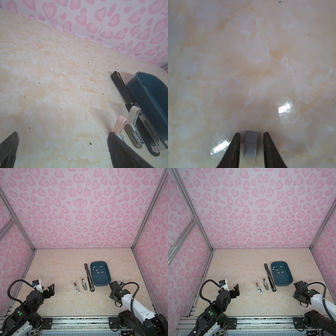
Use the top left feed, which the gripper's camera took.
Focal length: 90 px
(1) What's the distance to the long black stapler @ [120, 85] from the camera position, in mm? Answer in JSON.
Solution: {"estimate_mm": 428}
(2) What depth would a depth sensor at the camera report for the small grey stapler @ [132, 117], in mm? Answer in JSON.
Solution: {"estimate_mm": 315}
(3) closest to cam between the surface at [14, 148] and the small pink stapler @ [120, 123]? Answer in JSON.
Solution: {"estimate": "surface at [14, 148]"}
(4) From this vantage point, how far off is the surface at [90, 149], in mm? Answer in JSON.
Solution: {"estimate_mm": 242}
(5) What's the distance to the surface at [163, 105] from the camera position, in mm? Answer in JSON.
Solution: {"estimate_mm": 498}
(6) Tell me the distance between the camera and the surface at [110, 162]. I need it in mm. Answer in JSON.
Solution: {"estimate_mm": 252}
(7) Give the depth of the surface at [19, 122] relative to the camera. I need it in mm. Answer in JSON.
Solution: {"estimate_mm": 186}
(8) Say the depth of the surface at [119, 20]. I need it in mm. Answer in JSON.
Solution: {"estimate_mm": 575}
